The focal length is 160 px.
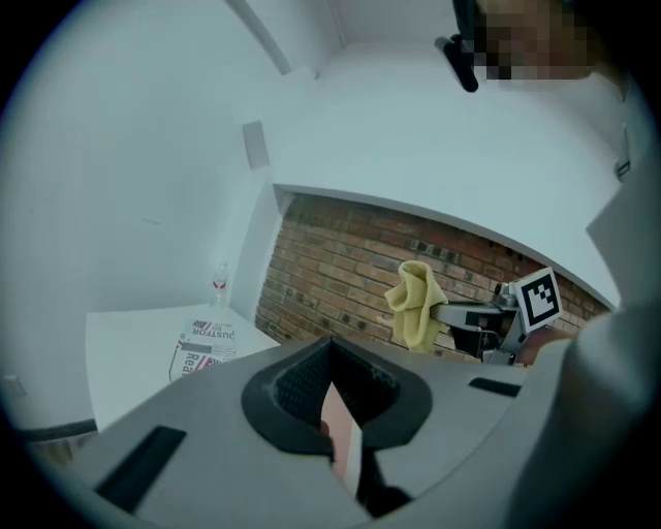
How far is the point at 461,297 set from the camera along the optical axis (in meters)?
0.541

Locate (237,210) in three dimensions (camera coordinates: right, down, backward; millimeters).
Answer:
(-468, -267, -714)

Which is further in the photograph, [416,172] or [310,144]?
[310,144]

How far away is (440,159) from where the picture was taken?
0.465 metres

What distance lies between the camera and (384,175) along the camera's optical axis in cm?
54.0

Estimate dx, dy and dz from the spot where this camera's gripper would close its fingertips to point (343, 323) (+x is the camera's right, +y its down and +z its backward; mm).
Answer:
(63, 237, -591)

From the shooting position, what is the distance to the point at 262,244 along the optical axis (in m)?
0.811

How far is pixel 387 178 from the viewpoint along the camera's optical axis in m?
0.535

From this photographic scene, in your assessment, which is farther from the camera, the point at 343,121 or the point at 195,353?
the point at 343,121

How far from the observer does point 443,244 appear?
1.922ft

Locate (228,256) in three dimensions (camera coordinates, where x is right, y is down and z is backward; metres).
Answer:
(-0.485, -0.026, -0.687)

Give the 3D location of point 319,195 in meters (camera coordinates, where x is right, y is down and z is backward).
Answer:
(-0.047, -0.360, -0.806)

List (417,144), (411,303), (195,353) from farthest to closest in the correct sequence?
(417,144) > (195,353) > (411,303)

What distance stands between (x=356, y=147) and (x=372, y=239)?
419 mm

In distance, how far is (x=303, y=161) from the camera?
2.204 feet

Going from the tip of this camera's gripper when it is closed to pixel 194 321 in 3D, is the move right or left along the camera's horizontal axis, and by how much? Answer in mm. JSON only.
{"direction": "left", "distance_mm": 475}

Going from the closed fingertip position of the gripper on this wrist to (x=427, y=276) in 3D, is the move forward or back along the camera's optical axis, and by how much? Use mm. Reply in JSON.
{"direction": "forward", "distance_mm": 89}

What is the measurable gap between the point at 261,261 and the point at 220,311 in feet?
1.121

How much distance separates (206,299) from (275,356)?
0.805 meters

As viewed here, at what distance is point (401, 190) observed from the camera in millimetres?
517

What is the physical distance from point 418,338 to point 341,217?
2.141 feet

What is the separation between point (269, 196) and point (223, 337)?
2.201 feet

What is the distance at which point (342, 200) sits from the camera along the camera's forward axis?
0.760 m

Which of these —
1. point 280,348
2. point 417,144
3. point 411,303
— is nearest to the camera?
point 280,348

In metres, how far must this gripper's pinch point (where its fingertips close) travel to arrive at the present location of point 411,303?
0.146

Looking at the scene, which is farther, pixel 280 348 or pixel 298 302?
pixel 298 302

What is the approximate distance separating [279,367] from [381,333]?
684mm
